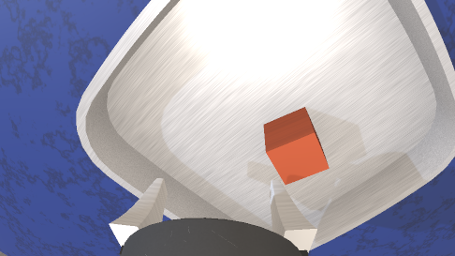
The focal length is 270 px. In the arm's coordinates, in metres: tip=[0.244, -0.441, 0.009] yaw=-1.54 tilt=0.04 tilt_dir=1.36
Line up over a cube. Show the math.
Cube: pixel (294, 146)
Going straight down, the gripper lands at: (222, 148)
Offset right in the image ≈ 0.042 m
Offset up in the image ≈ 0.024 m
Image right, in the arm's axes = (cos(yaw), sin(yaw)) = (cos(-1.54), sin(-1.54)) = (0.031, -1.000)
Image up, in the arm's axes = (-sin(yaw), cos(yaw)) = (1.000, 0.031)
Move = offset right * image right + offset up * image up = 0.042 * (0.031, -1.000) + 0.024 * (1.000, 0.031) = (0.025, -0.041) m
Target = tip + move = (0.244, -0.441) + (0.025, -0.041) = (0.269, -0.482) m
Length of the move = sqrt(0.025^2 + (-0.041)^2) = 0.048 m
Lined up to begin with (within 0.02 m)? 0.048 >= 0.02, so no
